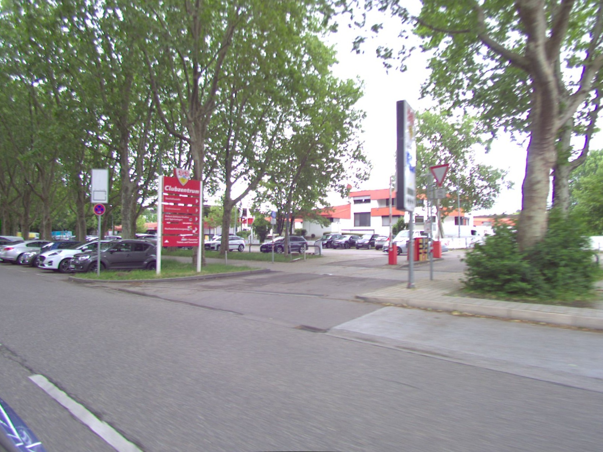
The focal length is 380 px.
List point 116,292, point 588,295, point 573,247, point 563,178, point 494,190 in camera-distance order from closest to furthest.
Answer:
point 588,295
point 573,247
point 116,292
point 494,190
point 563,178

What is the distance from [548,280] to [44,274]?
19407 mm

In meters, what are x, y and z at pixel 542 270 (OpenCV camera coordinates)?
(5.41, 0.97, 8.46)

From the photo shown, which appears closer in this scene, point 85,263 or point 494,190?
point 85,263

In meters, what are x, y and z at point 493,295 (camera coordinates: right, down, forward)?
(4.41, 1.57, 8.67)

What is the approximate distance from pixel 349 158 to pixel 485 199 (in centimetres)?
1924

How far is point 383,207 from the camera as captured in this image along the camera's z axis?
56517mm

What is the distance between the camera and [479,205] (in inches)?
1448

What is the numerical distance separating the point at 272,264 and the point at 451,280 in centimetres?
1104

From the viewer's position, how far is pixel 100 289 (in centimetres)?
1159

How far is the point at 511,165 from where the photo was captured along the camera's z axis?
118 feet

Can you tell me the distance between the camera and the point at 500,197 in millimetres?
36515

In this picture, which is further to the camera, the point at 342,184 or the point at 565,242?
the point at 342,184

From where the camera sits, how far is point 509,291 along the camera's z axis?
867 centimetres

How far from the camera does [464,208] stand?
4055 centimetres

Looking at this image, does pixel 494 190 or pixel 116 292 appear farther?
pixel 494 190

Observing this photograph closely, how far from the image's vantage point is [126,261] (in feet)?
53.9

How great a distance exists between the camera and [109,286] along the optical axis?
40.9 feet

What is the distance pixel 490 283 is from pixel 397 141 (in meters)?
4.06

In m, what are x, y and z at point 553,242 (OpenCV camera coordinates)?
(5.68, 0.37, 8.49)

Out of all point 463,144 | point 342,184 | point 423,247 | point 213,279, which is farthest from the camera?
point 463,144

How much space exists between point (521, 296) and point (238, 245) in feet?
80.1

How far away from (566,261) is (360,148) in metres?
17.1
